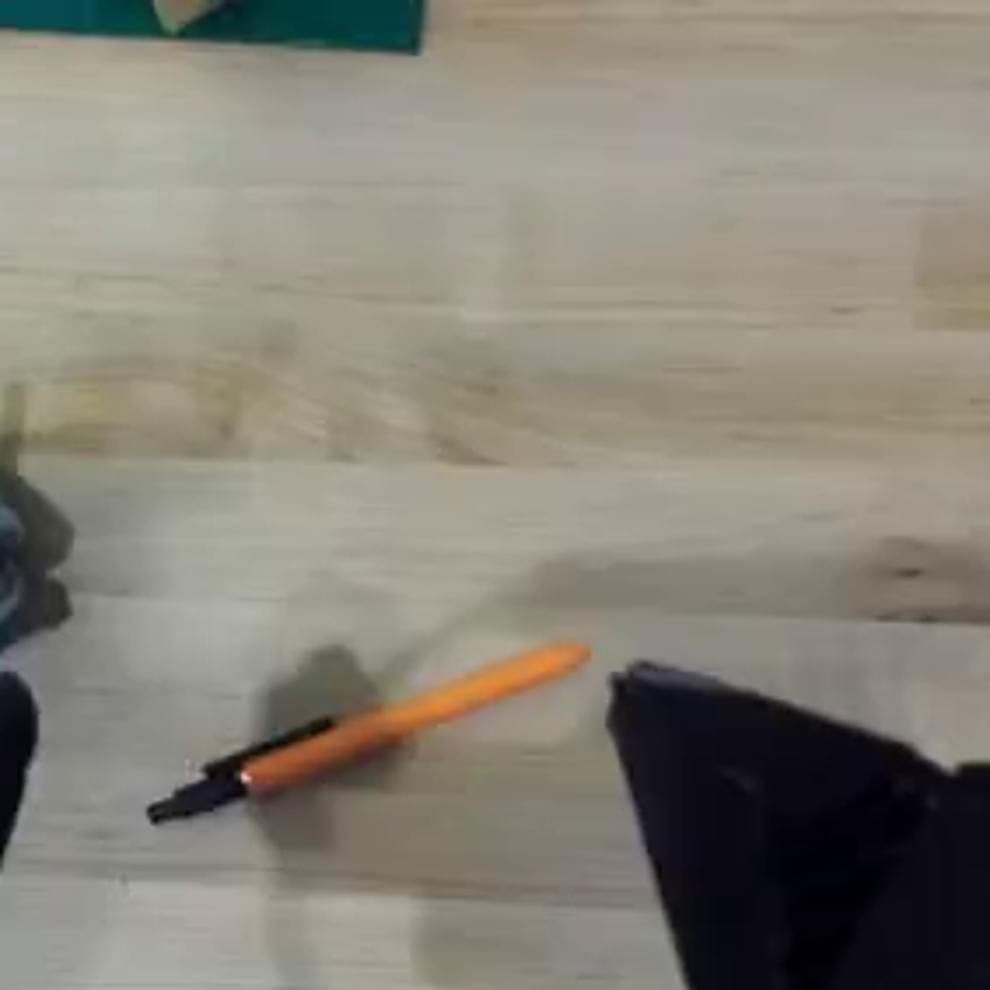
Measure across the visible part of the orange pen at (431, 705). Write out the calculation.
Physical size ≈ 14.6 cm
Opposite edges: (148, 812), (587, 647)
Size in pixels = √((587 − 148)² + (812 − 647)²) = 469 px
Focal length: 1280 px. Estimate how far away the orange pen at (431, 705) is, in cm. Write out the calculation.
Distance from the camera = focal length × physical size ÷ size in pixels = 1280 × 14.6 ÷ 469 = 39.8 cm
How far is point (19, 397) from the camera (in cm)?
42.4
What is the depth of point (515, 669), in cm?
39.4
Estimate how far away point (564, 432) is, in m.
0.404
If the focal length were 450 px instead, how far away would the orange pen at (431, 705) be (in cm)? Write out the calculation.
Distance from the camera = focal length × physical size ÷ size in pixels = 450 × 14.6 ÷ 469 = 14.0 cm
